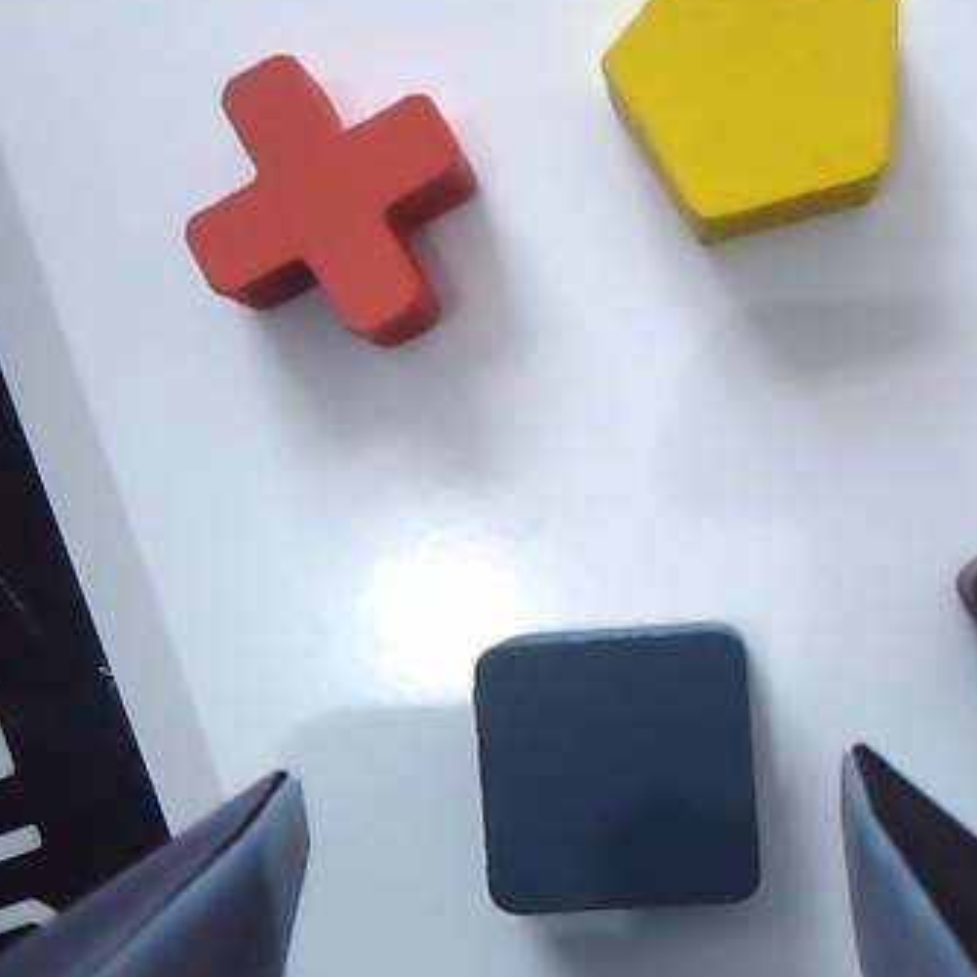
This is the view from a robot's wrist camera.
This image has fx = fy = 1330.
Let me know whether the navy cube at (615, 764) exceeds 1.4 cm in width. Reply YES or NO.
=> YES
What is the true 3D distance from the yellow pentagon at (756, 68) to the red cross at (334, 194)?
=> 5.3 cm
